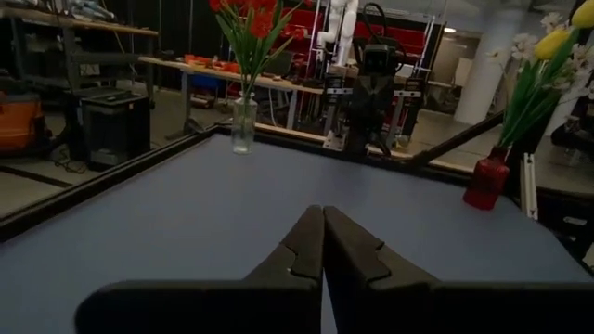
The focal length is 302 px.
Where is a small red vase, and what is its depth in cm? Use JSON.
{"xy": [487, 181], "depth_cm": 58.7}
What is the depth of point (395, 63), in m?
0.555
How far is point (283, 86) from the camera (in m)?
2.735
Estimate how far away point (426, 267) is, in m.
0.389
